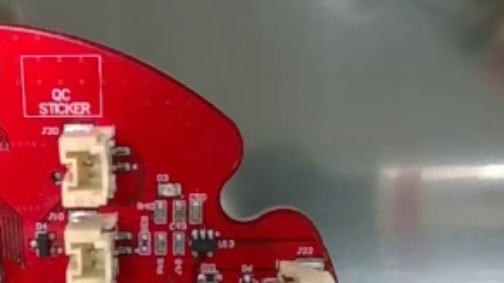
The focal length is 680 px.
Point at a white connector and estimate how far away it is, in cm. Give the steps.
Pixel: (88, 157)
Edge pixels: (87, 126), (87, 207)
Span in pixels = 207 - 126 = 81 px
Real span ~ 1.1 cm
Distance = focal length * real span / span in pixels = 680 * 1.1 / 81 = 9.2 cm
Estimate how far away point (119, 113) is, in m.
0.091
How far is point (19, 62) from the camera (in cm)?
8.8
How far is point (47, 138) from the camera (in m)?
0.091
